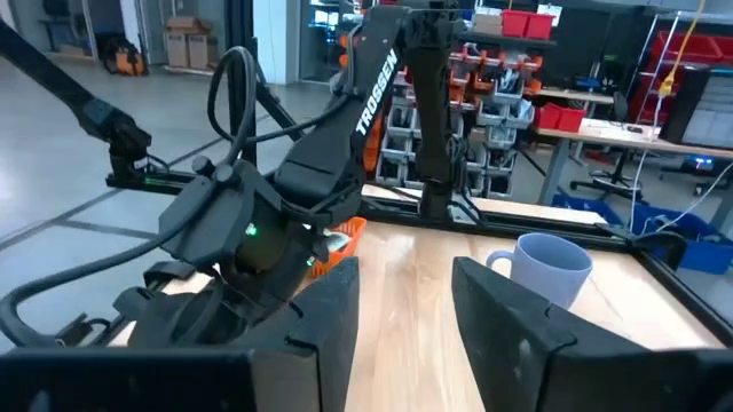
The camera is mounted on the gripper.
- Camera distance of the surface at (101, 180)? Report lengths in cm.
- ~268.8 centimeters
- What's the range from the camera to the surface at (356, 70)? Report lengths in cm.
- ~35.9 centimeters
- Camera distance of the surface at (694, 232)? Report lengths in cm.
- ~236.0 centimeters
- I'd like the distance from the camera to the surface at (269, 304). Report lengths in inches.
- ~11.3 inches
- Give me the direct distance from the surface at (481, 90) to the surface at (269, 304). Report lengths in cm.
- ~209.8 centimeters
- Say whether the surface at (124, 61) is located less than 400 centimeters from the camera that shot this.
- no
